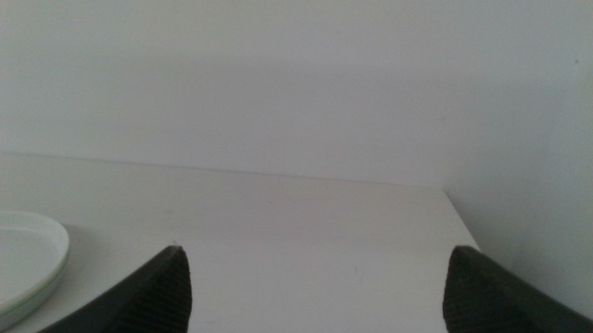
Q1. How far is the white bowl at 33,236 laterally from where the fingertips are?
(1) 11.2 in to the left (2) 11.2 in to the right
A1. 1

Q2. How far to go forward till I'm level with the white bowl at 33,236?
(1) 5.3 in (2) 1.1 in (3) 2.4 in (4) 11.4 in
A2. 4

